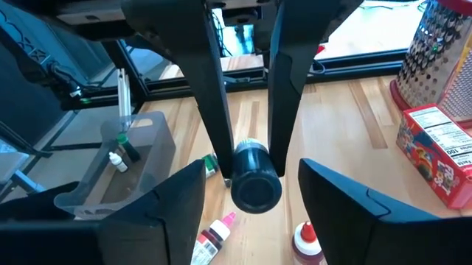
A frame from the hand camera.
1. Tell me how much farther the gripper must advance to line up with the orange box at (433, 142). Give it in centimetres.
17.7
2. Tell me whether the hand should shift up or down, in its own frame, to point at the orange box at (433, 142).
down
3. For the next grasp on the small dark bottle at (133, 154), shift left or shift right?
left
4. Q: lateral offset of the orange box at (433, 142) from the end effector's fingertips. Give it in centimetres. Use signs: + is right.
+23.8
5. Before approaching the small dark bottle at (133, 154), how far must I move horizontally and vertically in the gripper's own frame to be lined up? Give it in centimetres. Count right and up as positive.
[-21.4, -16.1]
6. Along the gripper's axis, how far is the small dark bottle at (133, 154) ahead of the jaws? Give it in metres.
0.338
